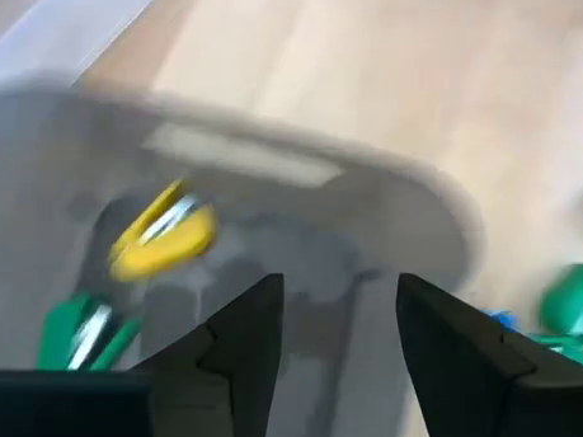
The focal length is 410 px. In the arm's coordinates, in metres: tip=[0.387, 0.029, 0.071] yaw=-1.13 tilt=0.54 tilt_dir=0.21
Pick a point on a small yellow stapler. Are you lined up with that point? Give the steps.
Small yellow stapler: pixel (161, 231)
Where the gripper would land: (300, 293)
Offset right in the image ≈ -0.060 m
Offset up in the image ≈ 0.025 m
Image right, in the arm's axes = (cos(yaw), sin(yaw)) = (cos(-1.13), sin(-1.13)) = (0.427, -0.904)
Image up, in the arm's axes = (-sin(yaw), cos(yaw)) = (0.904, 0.427)
Move = offset right × image right + offset up × image up = -0.060 × (0.427, -0.904) + 0.025 × (0.904, 0.427) = (-0.003, 0.065) m
Goal = tip + move = (0.387, 0.029) + (-0.003, 0.065) = (0.384, 0.094) m
Length of the move = √((-0.003)² + 0.065²) = 0.065 m
Lined up (within 0.02 m)? 0.065 ≥ 0.02, so no
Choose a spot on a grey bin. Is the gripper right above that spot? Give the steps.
Grey bin: pixel (6, 205)
Where the gripper would land: (300, 293)
Offset right in the image ≈ -0.127 m
Offset up in the image ≈ 0.037 m
Image right, in the arm's axes = (cos(yaw), sin(yaw)) = (cos(-1.13), sin(-1.13)) = (0.427, -0.904)
Image up, in the arm's axes = (-sin(yaw), cos(yaw)) = (0.904, 0.427)
Move = offset right × image right + offset up × image up = -0.127 × (0.427, -0.904) + 0.037 × (0.904, 0.427) = (-0.021, 0.131) m
Goal = tip + move = (0.387, 0.029) + (-0.021, 0.131) = (0.366, 0.160) m
Length of the move = √((-0.021)² + 0.131²) = 0.133 m
Lined up (within 0.02 m)? 0.133 ≥ 0.02, so no
